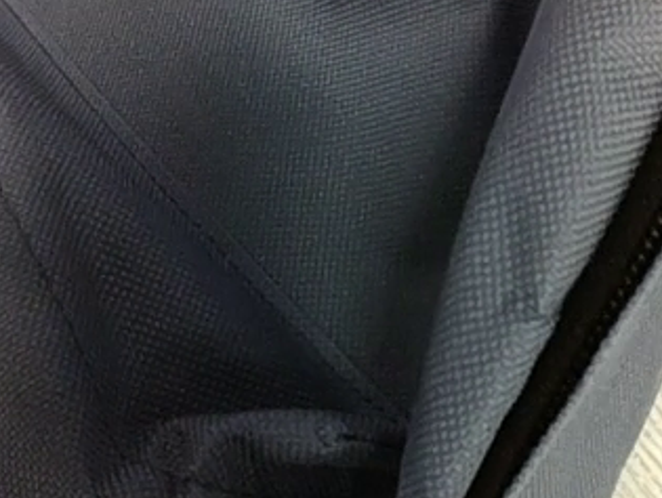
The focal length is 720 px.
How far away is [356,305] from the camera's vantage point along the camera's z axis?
0.147m

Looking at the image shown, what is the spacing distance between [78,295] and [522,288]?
90 mm

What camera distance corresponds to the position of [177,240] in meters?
0.146

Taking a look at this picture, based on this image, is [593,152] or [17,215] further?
[17,215]

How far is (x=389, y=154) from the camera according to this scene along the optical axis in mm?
147

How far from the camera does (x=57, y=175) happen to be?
0.141 metres

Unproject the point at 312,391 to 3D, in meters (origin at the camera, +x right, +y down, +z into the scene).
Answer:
(-0.004, 0.029, 0.144)

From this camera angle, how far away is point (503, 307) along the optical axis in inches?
3.35

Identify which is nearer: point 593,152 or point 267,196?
point 593,152

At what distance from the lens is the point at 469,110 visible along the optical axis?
0.144 m

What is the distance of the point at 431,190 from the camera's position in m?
0.146

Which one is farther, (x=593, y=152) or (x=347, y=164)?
(x=347, y=164)

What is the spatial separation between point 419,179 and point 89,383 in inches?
3.11

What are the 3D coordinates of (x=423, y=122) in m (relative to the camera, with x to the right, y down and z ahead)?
(0.019, -0.026, 0.146)

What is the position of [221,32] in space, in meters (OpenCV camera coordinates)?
(-0.024, -0.047, 0.151)

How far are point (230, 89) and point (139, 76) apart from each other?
21 millimetres

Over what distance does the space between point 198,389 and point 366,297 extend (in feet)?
0.129

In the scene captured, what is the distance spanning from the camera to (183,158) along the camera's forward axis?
15.0 centimetres

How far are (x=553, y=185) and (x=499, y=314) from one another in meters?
0.017

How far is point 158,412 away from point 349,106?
0.074m

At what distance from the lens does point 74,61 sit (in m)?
0.155
